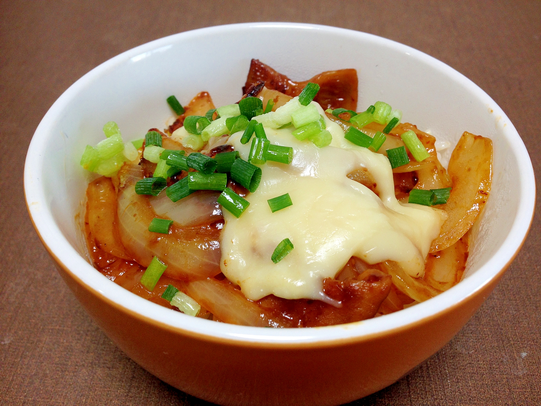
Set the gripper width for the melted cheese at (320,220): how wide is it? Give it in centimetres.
6.3 cm.

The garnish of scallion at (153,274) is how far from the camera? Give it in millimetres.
181 mm.

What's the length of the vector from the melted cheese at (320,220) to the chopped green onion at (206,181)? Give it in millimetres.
36 mm.

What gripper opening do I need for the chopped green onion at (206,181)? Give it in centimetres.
0.5 cm.

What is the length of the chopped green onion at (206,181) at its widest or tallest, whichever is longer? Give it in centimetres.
1.1 cm.

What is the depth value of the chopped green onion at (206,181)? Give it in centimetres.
18.1 cm.

